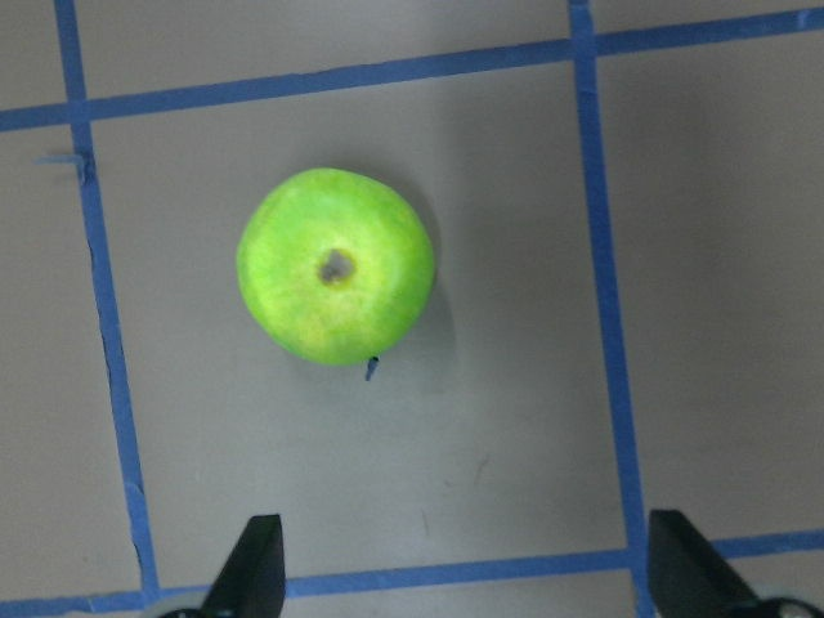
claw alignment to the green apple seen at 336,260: Left: 0.04 metres and up: 0.07 metres.
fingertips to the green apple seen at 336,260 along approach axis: 0.07 metres.
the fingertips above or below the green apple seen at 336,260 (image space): Below.
